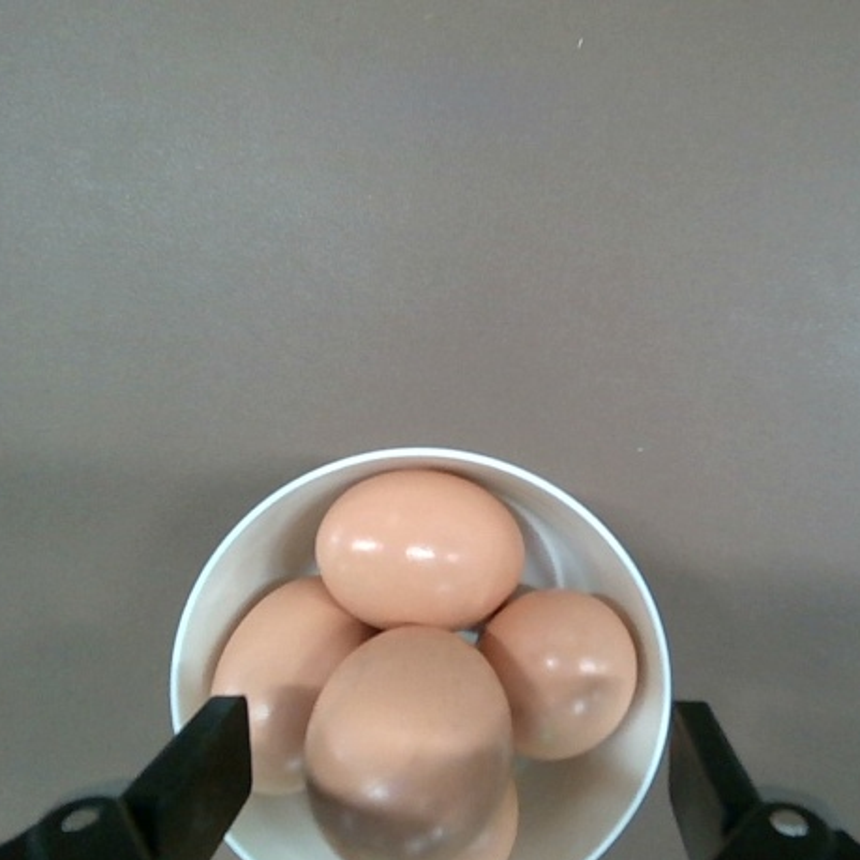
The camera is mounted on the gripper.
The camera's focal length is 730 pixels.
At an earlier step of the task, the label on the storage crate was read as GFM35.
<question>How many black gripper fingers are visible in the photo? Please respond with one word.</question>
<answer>Two</answer>
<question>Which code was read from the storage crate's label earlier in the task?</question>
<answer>The code read from the storage crate's label was GFM35.</answer>
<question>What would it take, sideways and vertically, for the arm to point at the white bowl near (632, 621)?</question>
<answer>Shift 0.040 meters right and 0.016 meters up.</answer>
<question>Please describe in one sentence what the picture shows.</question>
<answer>The picture shows a white bowl containing several brown eggs on a plain greyish surface, with a black gripper finger on either side of the bowl.</answer>
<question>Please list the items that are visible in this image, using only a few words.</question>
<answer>Brown eggs, white bowl, black gripper fingers, grey surface.</answer>
